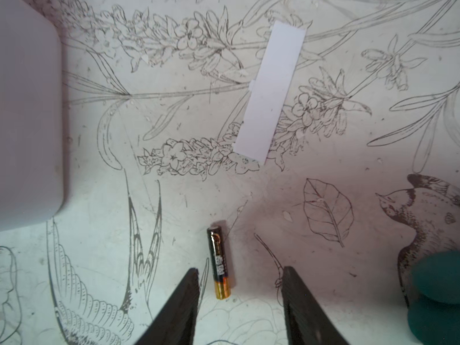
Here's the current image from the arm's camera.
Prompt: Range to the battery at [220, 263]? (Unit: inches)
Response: Approx. 5.1 in

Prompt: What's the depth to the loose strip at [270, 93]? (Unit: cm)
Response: Approx. 14.0 cm

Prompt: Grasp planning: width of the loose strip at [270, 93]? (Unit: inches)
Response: Approx. 0.9 in

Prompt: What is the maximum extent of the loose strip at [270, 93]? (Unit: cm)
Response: Approx. 9.6 cm

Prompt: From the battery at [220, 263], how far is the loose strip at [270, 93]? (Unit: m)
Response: Approx. 0.115 m

